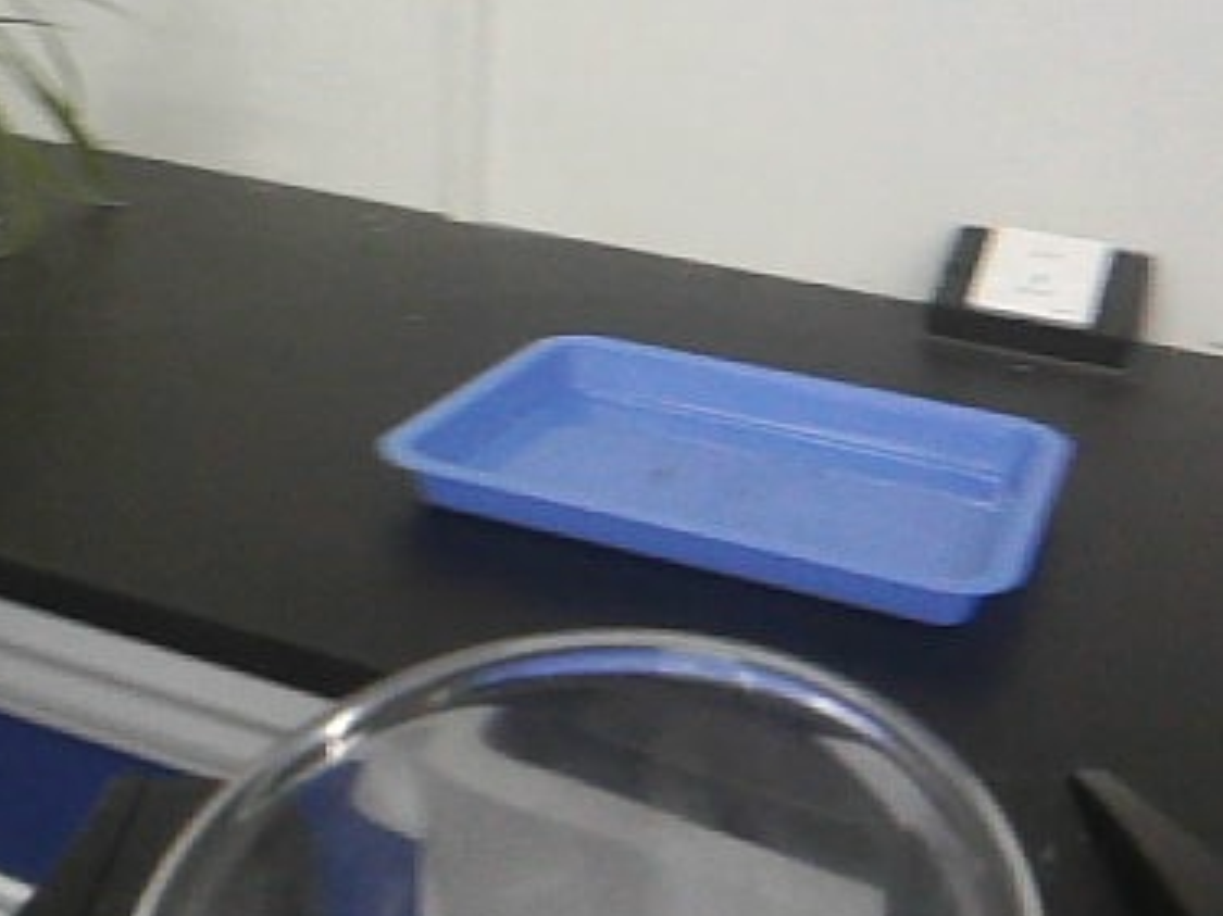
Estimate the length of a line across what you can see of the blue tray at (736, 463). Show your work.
True size ≈ 33.5 cm
Endpoints: (448, 395), (1038, 536)
Apparent size = √((1038 - 448)² + (536 - 395)²) = 607 px
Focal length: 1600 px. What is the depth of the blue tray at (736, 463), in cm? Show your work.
Depth = focal length · true size / apparent size = 1600 · 33.5 / 607 = 88.3 cm
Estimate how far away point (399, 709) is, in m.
0.119
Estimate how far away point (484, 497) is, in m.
0.815
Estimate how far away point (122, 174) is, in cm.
151.1
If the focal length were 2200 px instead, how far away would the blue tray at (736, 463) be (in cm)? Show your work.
Depth = focal length · true size / apparent size = 2200 · 33.5 / 607 = 121.4 cm
